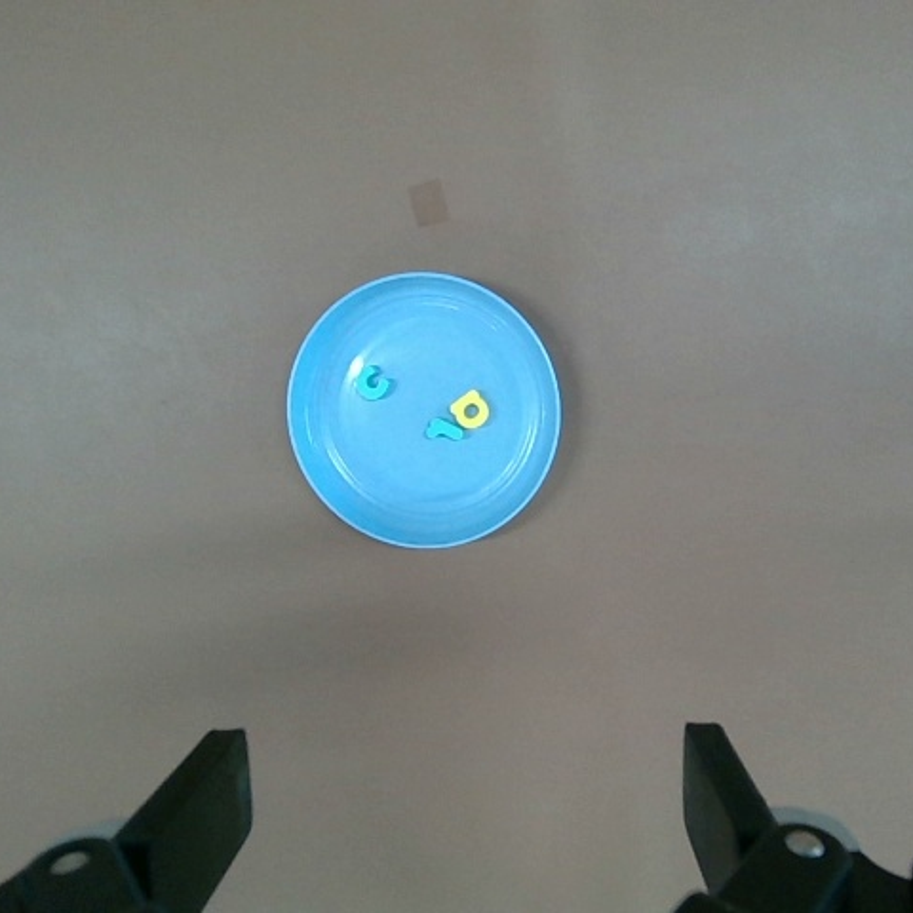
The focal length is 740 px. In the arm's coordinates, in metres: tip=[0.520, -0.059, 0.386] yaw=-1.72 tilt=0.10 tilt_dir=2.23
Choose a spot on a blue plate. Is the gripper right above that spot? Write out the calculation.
Blue plate: pixel (381, 484)
Spot straight below the gripper: (539, 468)
Offset right in the picture ≈ -0.119 m
Offset up in the picture ≈ -0.014 m
Picture right, in the arm's axes = (cos(yaw), sin(yaw)) = (cos(-1.72), sin(-1.72)) = (-0.149, -0.989)
Picture up, in the arm's axes = (-sin(yaw), cos(yaw)) = (0.989, -0.149)
Move = offset right × picture right + offset up × picture up = -0.119 × (-0.149, -0.989) + (-0.014) × (0.989, -0.149) = (0.004, 0.120) m
Goal = tip + move = (0.520, -0.059) + (0.004, 0.120) = (0.524, 0.061) m
Length of the move = √(0.004² + 0.120²) = 0.120 m
Lined up (within 0.02 m)? 0.120 ≥ 0.02, so no
